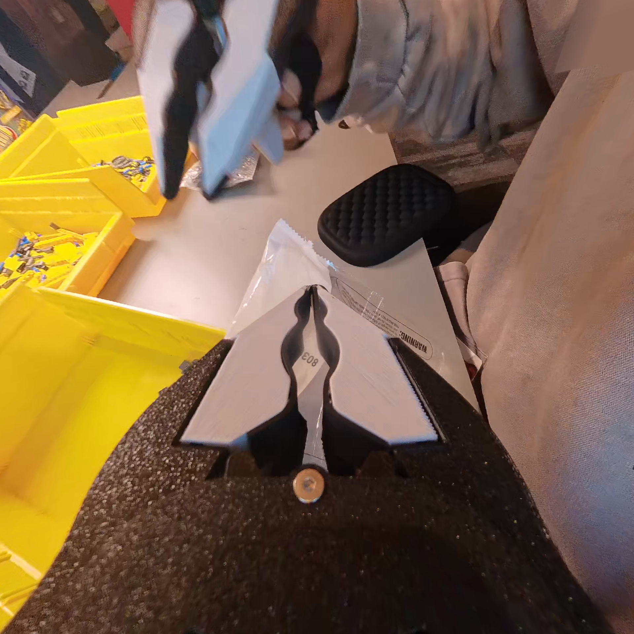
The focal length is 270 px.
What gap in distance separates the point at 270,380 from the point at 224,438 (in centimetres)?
2.0

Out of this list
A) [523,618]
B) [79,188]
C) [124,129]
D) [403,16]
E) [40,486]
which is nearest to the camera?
[523,618]

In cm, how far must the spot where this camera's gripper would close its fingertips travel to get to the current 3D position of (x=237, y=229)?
32.1

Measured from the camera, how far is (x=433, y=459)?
0.06 metres

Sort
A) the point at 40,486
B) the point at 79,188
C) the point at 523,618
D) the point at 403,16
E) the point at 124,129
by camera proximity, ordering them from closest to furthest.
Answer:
the point at 523,618, the point at 403,16, the point at 40,486, the point at 79,188, the point at 124,129

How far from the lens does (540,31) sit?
0.22m

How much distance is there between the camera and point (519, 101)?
26.9 centimetres

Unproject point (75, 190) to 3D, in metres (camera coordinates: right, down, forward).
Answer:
(-0.357, -0.187, 0.393)

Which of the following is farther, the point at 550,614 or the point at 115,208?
the point at 115,208

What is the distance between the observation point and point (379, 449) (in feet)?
0.21

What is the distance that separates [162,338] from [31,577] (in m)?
0.20

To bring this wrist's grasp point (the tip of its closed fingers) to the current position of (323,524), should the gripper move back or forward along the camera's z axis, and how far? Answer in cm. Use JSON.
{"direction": "back", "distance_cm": 10.6}

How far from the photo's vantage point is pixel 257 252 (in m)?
0.39

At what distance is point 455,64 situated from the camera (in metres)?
0.24

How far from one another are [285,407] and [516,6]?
1.202ft

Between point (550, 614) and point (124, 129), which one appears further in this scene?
point (124, 129)

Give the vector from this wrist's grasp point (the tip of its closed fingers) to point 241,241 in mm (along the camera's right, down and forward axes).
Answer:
(-116, -101, 253)

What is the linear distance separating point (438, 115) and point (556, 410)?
28.8cm

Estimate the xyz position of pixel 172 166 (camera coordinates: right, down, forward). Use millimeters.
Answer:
(-68, -71, 125)

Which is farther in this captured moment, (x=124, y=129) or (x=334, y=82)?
(x=124, y=129)

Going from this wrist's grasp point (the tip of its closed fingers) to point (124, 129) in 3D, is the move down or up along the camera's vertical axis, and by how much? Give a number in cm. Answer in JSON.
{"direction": "up", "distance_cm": 36.3}

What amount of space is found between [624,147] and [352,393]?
0.694ft

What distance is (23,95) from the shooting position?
0.51 metres

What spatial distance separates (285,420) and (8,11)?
0.98 metres

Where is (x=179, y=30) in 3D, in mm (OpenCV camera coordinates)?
(-66, -137, 127)

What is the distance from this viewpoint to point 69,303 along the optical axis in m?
0.29

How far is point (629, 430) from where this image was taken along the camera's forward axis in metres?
0.14
